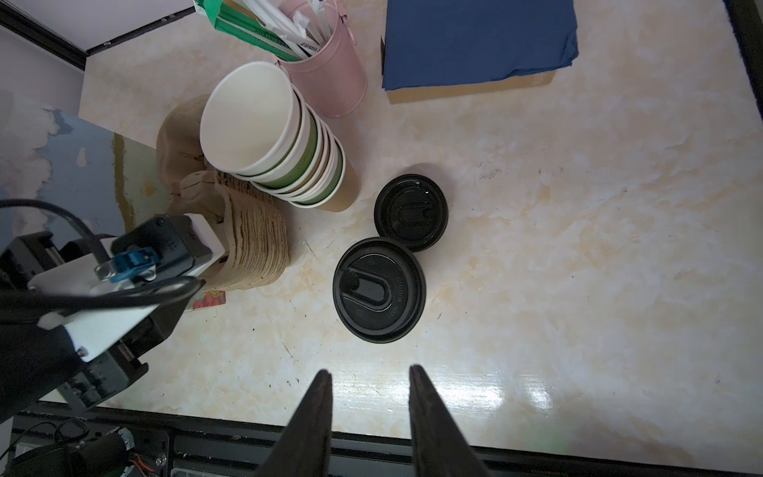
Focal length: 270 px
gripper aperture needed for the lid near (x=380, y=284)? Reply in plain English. It's about 8.3cm across.
